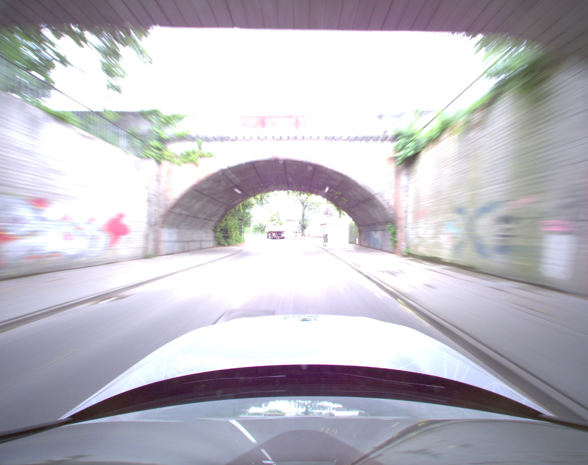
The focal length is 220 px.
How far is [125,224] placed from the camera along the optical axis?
10.8 m

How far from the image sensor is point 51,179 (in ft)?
25.0

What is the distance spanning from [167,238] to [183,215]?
1.72 metres

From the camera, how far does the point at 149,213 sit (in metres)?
12.3

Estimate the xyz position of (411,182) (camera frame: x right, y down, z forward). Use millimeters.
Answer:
(6109, -2610, 11884)

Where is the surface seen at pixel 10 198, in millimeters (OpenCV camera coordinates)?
(-8552, -962, 6548)

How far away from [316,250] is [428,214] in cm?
902

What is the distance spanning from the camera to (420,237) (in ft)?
35.2

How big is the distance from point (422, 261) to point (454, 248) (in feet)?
5.20

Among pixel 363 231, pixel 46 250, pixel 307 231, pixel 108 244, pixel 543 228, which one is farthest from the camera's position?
pixel 307 231

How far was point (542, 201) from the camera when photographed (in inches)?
208

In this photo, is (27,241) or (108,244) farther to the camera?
(108,244)

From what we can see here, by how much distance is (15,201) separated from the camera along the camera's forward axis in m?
6.66

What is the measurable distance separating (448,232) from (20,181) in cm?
1468

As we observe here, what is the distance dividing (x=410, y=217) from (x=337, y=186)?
526cm

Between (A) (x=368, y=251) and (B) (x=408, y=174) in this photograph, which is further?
(A) (x=368, y=251)

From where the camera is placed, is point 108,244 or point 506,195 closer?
point 506,195

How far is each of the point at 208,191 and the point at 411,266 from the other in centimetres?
1272

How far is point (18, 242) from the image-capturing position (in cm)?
667

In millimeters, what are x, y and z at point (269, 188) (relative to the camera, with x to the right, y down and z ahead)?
(-2539, -3772, 19561)

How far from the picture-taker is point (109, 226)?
32.4 ft

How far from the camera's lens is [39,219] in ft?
23.8

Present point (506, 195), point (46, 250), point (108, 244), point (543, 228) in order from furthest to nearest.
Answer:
point (108, 244)
point (46, 250)
point (506, 195)
point (543, 228)
